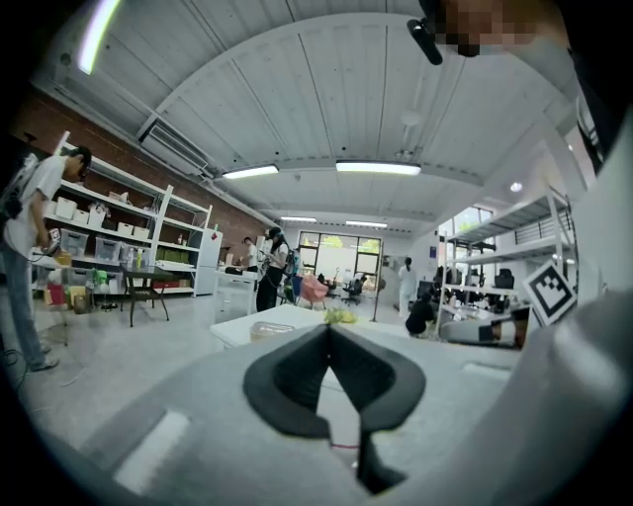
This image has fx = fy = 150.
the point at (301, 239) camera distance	5.2 meters
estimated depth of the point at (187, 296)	2.4 meters
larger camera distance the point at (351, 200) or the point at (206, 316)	the point at (351, 200)
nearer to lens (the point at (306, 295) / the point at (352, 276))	the point at (306, 295)
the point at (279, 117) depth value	1.5 meters
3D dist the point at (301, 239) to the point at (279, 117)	3.9 meters
